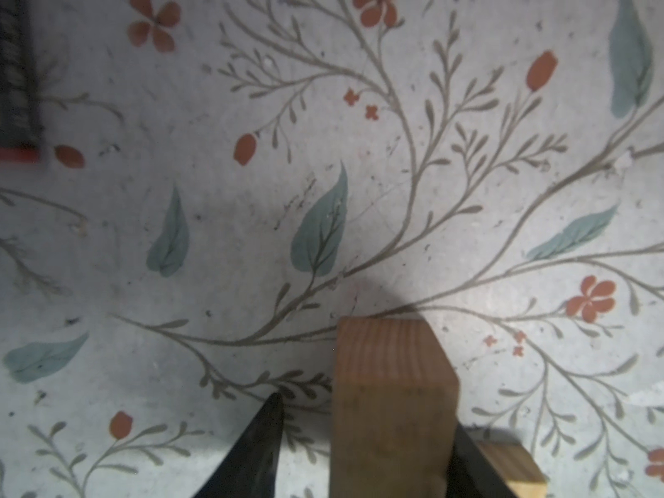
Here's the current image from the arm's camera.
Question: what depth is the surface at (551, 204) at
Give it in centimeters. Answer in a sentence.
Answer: In camera coordinates, the surface at (551, 204) has a depth of 7.9 centimeters.

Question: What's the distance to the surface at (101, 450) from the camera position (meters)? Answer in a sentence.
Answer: The surface at (101, 450) lies at roughly 0.108 meters from the camera.

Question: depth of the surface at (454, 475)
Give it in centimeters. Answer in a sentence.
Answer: The surface at (454, 475) lies at roughly 6.4 centimeters from the camera.

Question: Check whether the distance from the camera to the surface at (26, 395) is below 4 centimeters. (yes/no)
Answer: No

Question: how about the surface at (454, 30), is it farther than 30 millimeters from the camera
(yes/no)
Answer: Yes

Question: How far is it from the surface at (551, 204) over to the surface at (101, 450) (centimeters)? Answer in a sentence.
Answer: As the crow flies, the surface at (551, 204) to the surface at (101, 450) is 17.1 centimeters.

